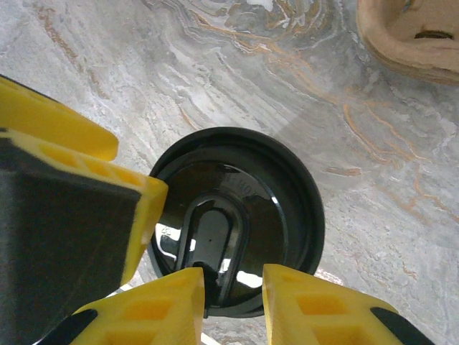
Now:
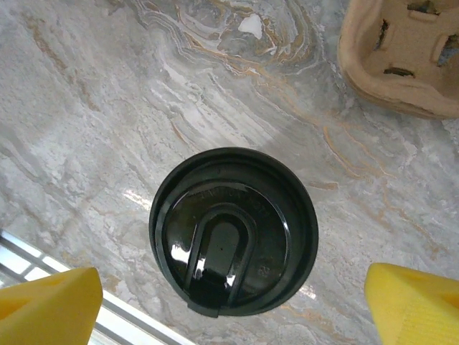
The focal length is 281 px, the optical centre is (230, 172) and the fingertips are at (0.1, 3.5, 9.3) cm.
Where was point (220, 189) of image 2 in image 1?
[209, 172]
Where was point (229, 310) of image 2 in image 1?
[220, 309]
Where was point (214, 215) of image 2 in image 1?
[202, 202]
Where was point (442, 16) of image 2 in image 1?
out of view
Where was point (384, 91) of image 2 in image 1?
[412, 56]
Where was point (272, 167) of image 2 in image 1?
[270, 148]
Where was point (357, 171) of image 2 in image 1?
[383, 155]
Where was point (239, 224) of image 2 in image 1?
[229, 213]
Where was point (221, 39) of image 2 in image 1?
[229, 14]
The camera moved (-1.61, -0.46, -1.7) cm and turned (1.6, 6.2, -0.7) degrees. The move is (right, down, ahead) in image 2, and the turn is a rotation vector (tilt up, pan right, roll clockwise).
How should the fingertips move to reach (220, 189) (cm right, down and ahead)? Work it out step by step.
Same point in image 1: (209, 172)
Lens distortion: small
Without the rotation = (209, 172) rotated by (-1.6, -6.2, 0.7) degrees = (178, 179)
Shift in x = 178 - 220 = -42 px
Pixels from centre = 178 - 230 = -52 px
Depth = (focal length * move right - pixels from centre * move ahead) / shift = (281 * (-1.61) - (-52) * (-1.7)) / (-42) = (-452.41 - 88.4) / (-42) = -540.81 / (-42) = 12.9 cm
Right of the camera = (x - centre x) * depth / focal length = (220 - 230) * 12.9 / 281 = -0.5 cm
Down from the camera = (y - centre y) * depth / focal length = (189 - 172) * 12.9 / 281 = 0.8 cm
From the fingertips = (right, down, depth) - fingertips = (-0.5, 0.8, 12.9) - (0.1, 3.5, 9.3) = (-0.6, -2.7, 3.6) cm
Would the fingertips close on that exact spot? no
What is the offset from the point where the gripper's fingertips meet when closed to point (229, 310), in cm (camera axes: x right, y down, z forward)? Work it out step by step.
Same point in image 1: (220, 309)
Lens distortion: small
Without the rotation = (220, 309) rotated by (-1.6, -6.2, 0.7) degrees = (187, 320)
Shift in x = 187 - 229 = -42 px
Pixels from centre = 187 - 230 = -43 px
Depth = (focal length * move right - pixels from centre * move ahead) / shift = (281 * (-1.61) - (-43) * (-1.7)) / (-42) = (-452.41 - 73.1) / (-42) = -525.51 / (-42) = 12.5 cm
Right of the camera = (x - centre x) * depth / focal length = (229 - 230) * 12.5 / 281 = 0.0 cm
Down from the camera = (y - centre y) * depth / focal length = (310 - 172) * 12.5 / 281 = 6.1 cm
From the fingertips = (right, down, depth) - fingertips = (0.0, 6.1, 12.5) - (0.1, 3.5, 9.3) = (-0.1, 2.6, 3.2) cm
Would the fingertips close on that exact spot? no
